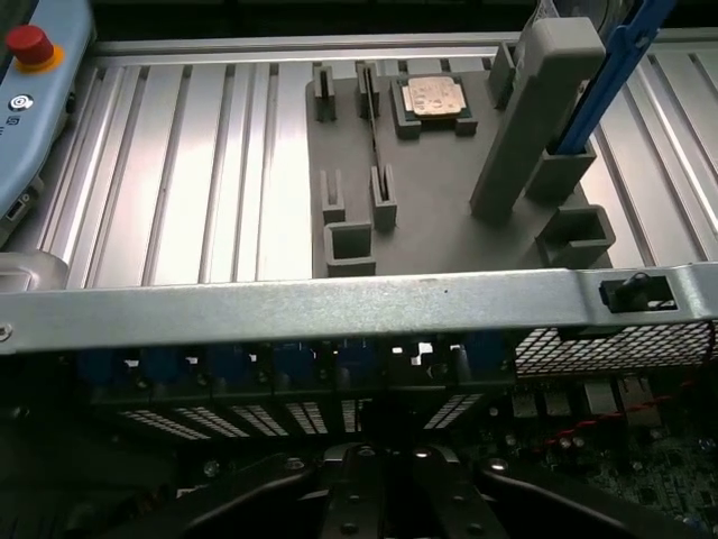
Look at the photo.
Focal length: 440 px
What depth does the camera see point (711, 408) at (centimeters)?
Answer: 25 centimeters
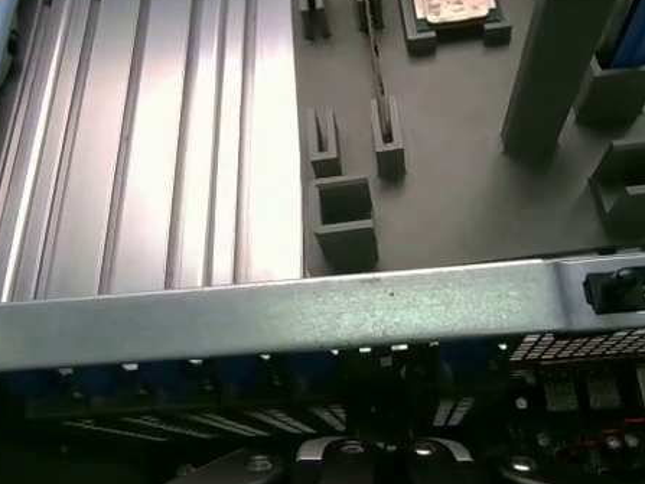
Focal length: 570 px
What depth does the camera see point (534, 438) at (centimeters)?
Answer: 25 centimeters
